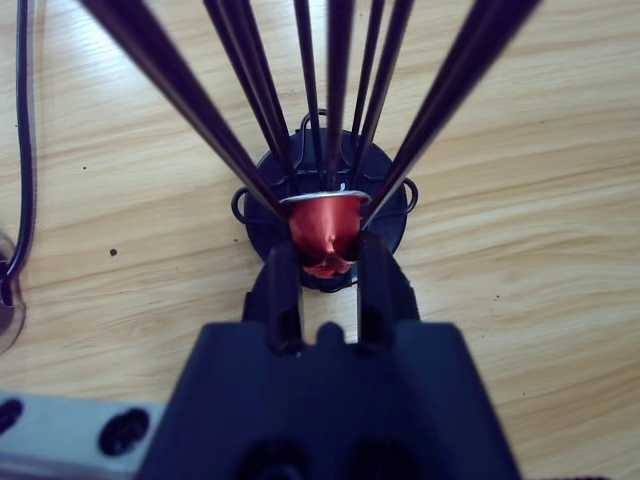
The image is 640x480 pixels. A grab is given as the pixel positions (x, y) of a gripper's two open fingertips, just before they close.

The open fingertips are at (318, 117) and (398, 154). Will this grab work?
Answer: No

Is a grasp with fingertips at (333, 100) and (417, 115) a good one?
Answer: Yes

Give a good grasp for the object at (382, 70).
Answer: [[339, 98], [410, 116]]

